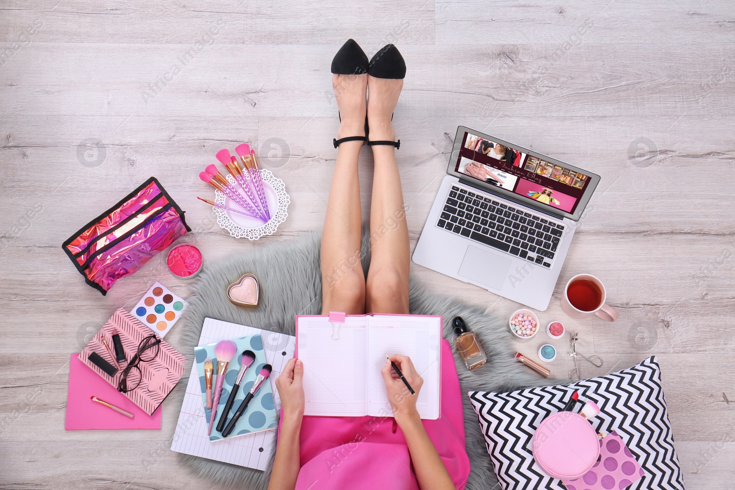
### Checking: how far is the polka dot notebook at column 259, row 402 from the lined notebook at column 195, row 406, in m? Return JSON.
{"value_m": 0.146}

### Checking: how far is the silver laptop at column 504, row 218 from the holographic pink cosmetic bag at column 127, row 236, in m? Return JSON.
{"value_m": 0.835}

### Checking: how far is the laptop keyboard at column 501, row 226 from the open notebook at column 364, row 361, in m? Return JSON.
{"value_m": 0.431}

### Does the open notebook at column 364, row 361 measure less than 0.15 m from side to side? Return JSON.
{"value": false}

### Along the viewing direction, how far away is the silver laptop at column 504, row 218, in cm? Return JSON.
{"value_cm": 112.7}

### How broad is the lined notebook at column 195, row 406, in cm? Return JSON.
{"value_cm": 21.2}

